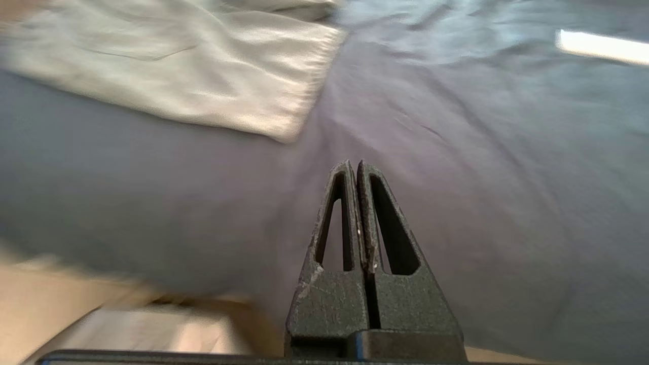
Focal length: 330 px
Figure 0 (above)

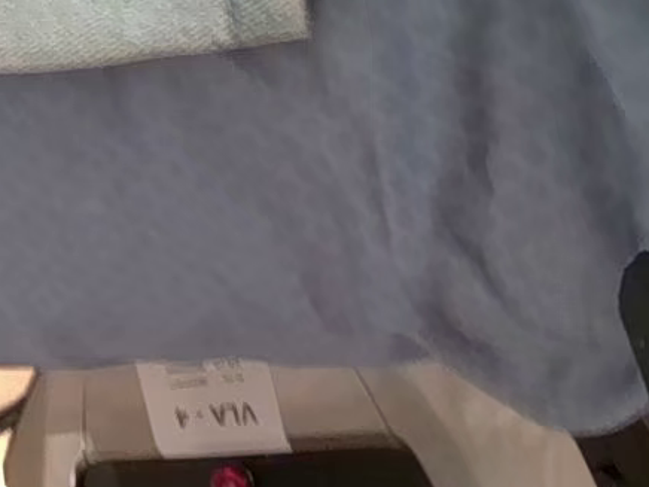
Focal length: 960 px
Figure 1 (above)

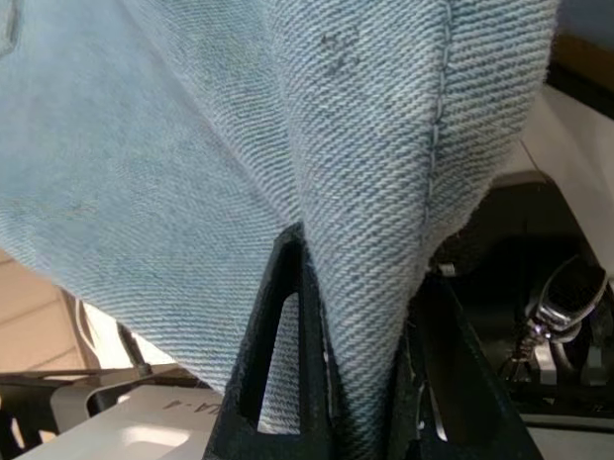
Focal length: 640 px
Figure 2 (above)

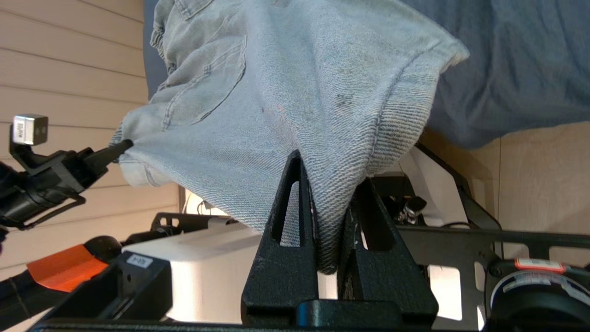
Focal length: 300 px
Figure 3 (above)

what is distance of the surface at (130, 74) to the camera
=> ~129.2cm
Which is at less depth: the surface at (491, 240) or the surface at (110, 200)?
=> The surface at (491, 240)
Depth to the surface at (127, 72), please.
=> ~128.4cm
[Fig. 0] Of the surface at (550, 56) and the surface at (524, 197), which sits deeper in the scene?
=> The surface at (550, 56)
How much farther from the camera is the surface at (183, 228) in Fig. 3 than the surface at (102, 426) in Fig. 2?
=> 27.1cm
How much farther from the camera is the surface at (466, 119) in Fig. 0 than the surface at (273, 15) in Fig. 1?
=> 16.7cm
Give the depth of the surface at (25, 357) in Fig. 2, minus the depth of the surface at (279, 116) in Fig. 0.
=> 108.4cm
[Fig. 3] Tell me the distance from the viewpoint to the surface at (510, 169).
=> ~78.6cm
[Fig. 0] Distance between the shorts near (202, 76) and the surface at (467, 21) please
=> ~42.9cm
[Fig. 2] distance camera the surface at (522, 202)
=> ~55.6cm
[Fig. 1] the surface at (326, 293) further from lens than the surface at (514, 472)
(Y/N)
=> N
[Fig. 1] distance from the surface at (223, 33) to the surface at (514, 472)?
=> ~42.9cm
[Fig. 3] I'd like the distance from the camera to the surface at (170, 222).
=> ~70.3cm
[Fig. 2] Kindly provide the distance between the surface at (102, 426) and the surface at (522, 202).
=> ~38.5cm
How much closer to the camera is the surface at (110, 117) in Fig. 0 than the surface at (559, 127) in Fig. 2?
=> 8.8cm
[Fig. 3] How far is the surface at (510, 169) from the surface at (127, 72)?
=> ~146.9cm
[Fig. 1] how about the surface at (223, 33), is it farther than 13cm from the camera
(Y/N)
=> Y
